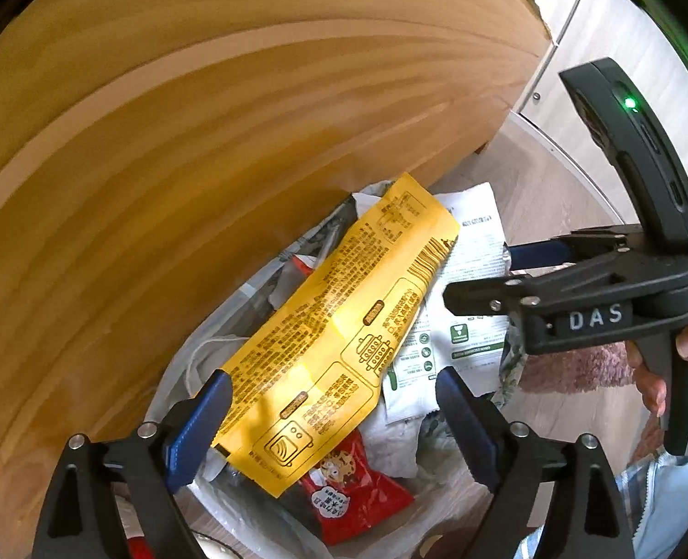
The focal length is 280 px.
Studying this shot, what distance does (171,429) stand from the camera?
0.065 meters

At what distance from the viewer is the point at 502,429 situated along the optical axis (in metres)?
0.067

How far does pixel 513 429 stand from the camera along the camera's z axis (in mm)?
65

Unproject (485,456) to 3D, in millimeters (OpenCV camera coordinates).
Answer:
(42, 51, 63)

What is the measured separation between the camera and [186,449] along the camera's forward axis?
0.063 metres

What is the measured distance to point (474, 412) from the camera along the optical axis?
7.7 centimetres

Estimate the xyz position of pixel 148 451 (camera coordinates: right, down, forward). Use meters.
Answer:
(-0.053, 0.046, 0.052)

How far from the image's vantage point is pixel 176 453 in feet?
0.189

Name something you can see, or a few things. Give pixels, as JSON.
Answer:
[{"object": "yellow printed wrapper", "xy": [336, 332]}, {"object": "clear plastic bag", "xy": [263, 533]}, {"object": "red snack wrapper", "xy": [355, 492]}]

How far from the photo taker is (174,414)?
0.235 ft

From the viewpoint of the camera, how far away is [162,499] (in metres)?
0.038
